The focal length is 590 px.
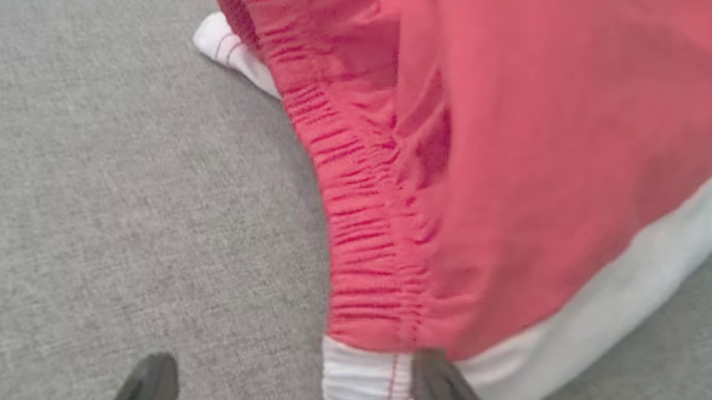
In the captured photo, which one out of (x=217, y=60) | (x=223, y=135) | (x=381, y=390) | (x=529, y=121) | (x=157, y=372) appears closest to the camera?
(x=157, y=372)

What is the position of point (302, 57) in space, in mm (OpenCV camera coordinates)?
(-15, -39, 174)

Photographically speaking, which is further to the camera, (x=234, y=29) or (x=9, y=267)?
(x=234, y=29)

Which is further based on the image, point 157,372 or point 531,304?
point 531,304

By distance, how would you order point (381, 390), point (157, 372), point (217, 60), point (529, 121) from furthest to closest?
1. point (217, 60)
2. point (529, 121)
3. point (381, 390)
4. point (157, 372)

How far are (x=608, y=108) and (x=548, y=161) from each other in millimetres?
31

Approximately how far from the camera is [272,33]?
172 mm

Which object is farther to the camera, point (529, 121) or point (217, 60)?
point (217, 60)

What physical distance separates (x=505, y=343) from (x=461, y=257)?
2.0 centimetres

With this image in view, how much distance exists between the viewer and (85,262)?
0.13 metres

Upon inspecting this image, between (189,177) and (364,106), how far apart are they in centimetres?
5.1

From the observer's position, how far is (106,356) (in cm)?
11.8

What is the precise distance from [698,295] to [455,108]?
9.6 cm

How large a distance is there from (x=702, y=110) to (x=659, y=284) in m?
0.06

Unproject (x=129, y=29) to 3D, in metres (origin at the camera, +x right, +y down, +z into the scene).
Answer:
(-0.079, -0.059, 0.213)

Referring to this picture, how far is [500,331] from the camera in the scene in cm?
11.8

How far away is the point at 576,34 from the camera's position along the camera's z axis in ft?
0.54

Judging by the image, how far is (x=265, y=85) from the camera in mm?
194

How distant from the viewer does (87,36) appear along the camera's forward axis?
0.20 metres

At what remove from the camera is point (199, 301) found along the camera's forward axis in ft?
0.44

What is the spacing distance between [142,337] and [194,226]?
35 mm

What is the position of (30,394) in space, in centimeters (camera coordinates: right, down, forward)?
(-6.5, 3.8, 10.8)

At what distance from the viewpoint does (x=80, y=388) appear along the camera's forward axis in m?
0.11
